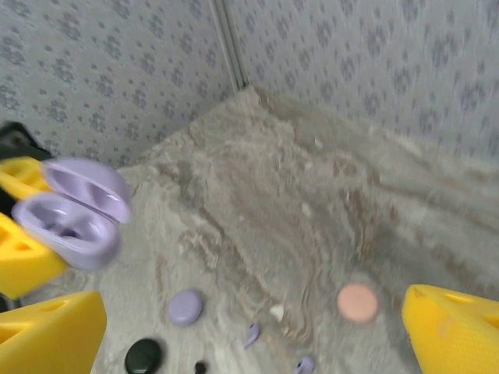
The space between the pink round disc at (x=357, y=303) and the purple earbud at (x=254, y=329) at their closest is 4.1 in.
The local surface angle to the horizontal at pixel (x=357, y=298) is 3 degrees.
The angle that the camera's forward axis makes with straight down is 46 degrees.
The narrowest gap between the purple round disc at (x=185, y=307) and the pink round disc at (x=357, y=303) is 7.3 in.
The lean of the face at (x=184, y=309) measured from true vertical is 83 degrees.
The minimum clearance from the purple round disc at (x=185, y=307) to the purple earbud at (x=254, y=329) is 2.8 in.
